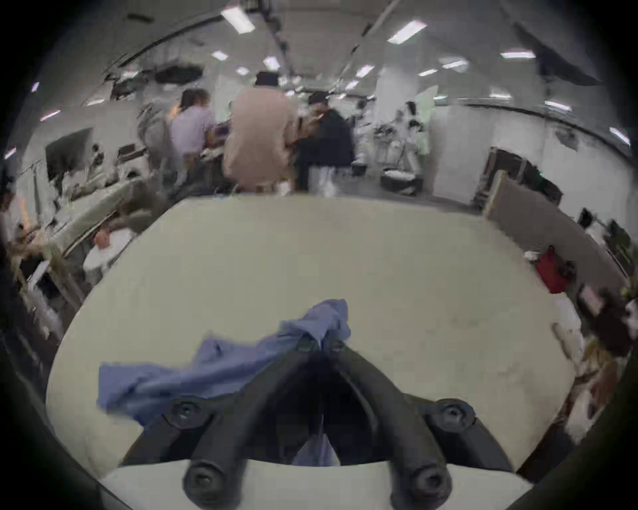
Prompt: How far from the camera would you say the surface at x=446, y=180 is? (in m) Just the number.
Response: 2.650

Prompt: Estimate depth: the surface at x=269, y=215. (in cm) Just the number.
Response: 75.5

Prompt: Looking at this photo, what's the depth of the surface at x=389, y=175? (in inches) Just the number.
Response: 106.0

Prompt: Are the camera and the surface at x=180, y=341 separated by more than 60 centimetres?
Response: No.

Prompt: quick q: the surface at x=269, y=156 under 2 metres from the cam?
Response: Yes.

